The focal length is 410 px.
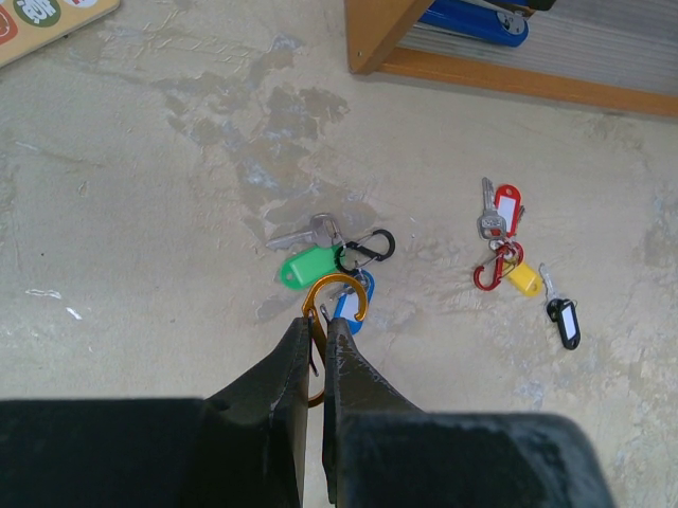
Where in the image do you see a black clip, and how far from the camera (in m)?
[371,249], 0.307 m

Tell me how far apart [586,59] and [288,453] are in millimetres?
475

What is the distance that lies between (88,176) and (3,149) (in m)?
0.043

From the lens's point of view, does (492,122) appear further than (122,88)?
Yes

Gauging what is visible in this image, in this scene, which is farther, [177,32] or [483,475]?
[177,32]

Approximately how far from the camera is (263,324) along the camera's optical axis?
0.903ft

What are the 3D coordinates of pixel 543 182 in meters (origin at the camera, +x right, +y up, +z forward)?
(0.182, 0.069, 0.374)

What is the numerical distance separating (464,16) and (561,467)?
0.373 meters

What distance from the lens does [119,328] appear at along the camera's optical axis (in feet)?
0.803

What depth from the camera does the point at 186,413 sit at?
0.033 meters

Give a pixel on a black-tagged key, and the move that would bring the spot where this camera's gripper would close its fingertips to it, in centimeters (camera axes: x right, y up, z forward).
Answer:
(563,318), offset (20.0, -2.8, 21.2)

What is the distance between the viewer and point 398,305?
312mm

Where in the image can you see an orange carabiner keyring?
(341, 288)

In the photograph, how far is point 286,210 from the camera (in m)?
0.287

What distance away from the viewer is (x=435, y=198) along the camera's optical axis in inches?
13.04

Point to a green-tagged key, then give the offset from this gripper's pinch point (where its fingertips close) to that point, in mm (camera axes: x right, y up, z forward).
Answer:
(304, 265), offset (-19, 20, 137)

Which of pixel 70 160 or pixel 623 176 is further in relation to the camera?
pixel 623 176

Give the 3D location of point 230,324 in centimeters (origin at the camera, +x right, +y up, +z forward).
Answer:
(-7.4, -4.3, 26.8)

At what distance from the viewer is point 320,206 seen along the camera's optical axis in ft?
0.970

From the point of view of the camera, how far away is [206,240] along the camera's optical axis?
266 mm

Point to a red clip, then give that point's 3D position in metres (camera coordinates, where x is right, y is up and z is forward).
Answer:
(493, 273), at (0.125, -0.013, 0.345)

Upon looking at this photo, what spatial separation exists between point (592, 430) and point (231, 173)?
385 mm

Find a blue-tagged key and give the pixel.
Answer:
[354, 307]
